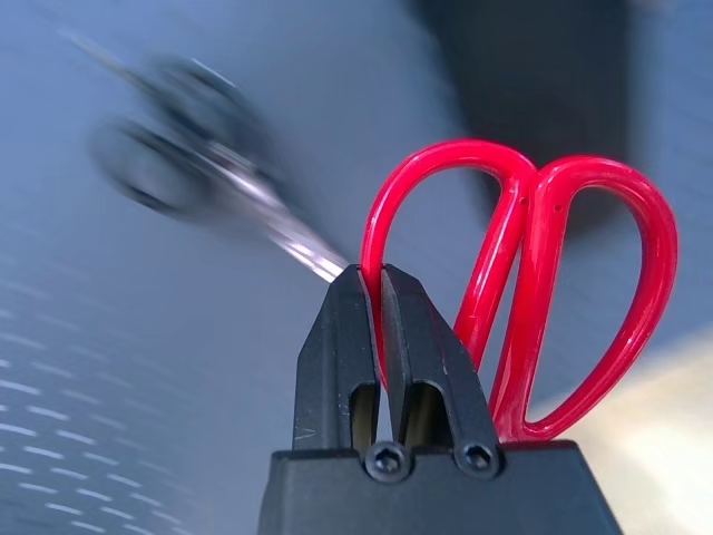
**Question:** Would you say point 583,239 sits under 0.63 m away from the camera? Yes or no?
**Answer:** Yes

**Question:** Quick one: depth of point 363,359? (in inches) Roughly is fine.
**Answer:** About 4 in.

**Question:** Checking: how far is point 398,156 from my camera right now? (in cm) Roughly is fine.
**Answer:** The depth is 24 cm.

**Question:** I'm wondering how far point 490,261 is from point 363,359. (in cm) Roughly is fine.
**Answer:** Around 5 cm.

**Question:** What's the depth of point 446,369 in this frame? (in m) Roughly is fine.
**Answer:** Somewhere near 0.09 m.

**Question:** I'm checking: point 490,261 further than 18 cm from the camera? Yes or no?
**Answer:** No

